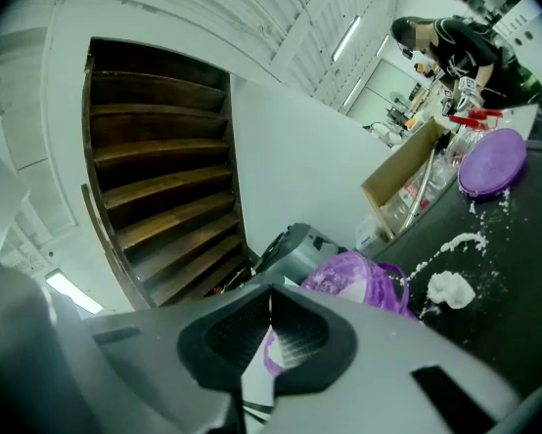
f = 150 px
Q1. what depth is point (x=403, y=159) at
A1. approximately 55.7 centimeters

Q2. Estimate the distance between the camera and point (x=175, y=222).
A2. approximately 102.7 centimeters

Q3. Which has the larger distance to the camera, point (x=243, y=192) or point (x=185, y=290)?
A3. point (x=243, y=192)

Q4. distance from point (x=185, y=290) to point (x=243, y=192)?
A4. approximately 118.4 centimeters

